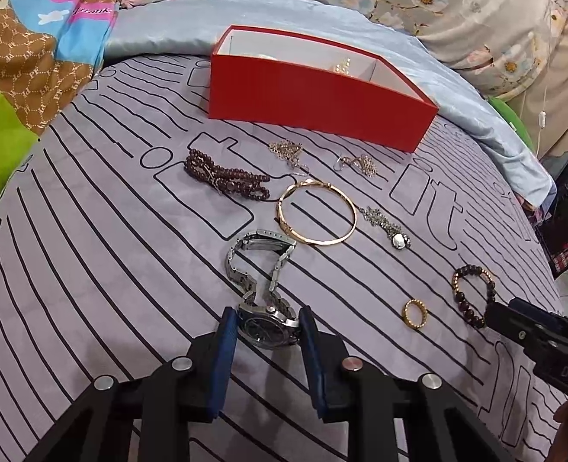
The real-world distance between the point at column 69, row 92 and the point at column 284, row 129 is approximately 13.3 inches.
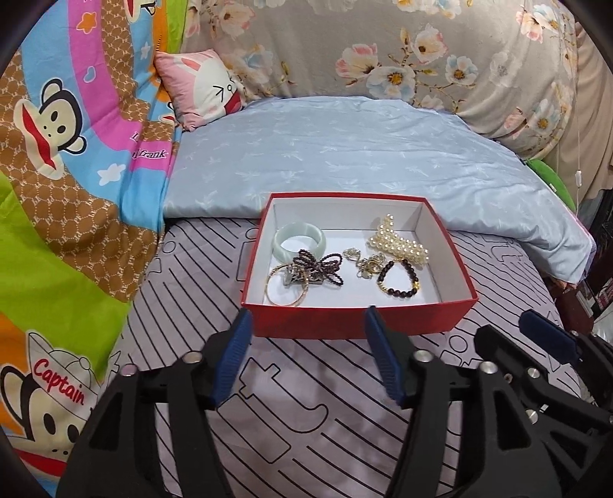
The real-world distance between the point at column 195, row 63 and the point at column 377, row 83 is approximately 29.4 inches.
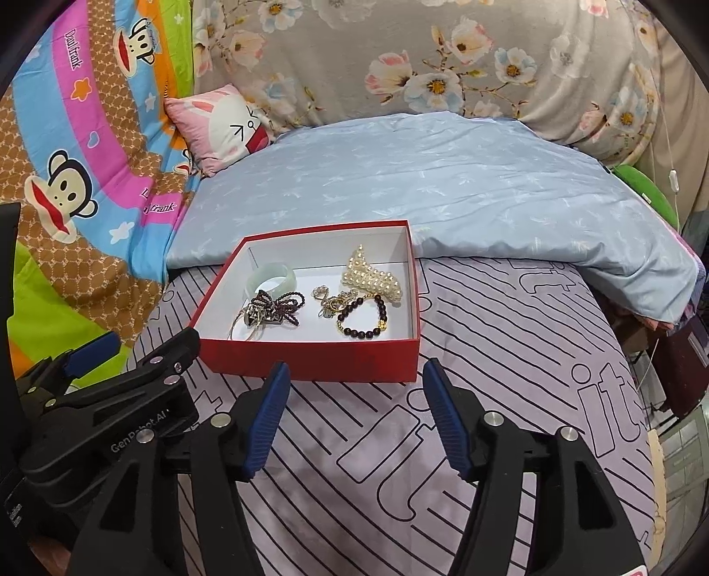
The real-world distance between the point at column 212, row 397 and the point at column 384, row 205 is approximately 14.4 inches.
